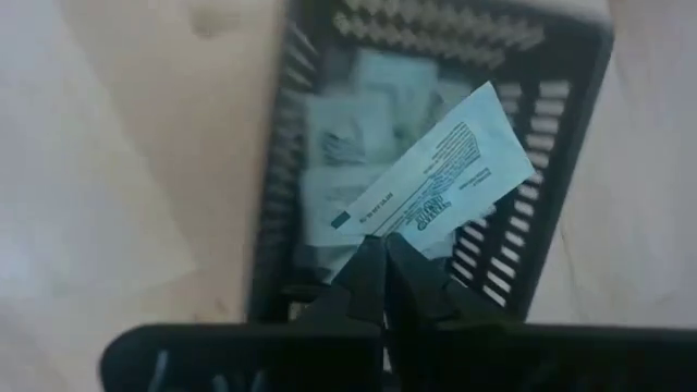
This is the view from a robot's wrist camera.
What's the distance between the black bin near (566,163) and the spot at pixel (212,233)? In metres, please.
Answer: 0.158 meters
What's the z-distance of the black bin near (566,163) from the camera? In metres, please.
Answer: 0.132 meters
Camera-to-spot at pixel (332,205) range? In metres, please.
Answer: 0.156 meters
